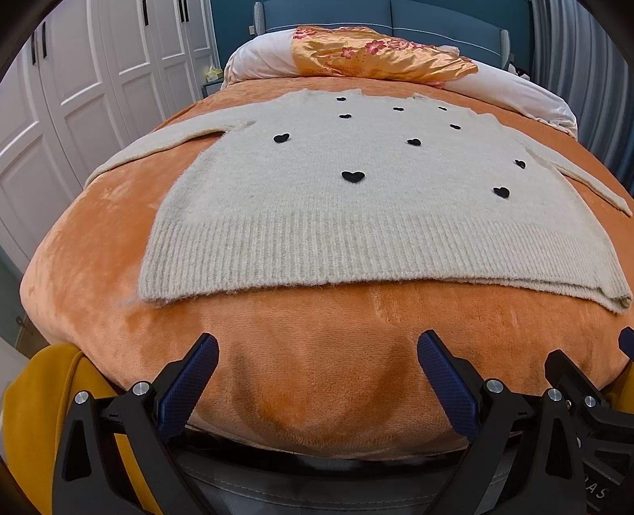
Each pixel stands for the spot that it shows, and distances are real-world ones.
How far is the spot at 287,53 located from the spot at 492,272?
1093 millimeters
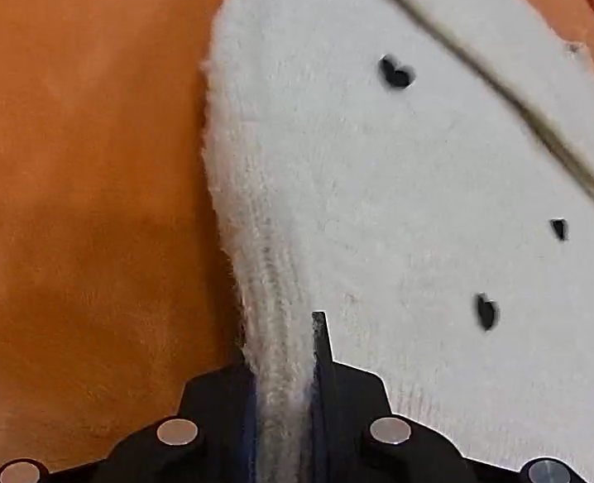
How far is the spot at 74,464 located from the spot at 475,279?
194 millimeters
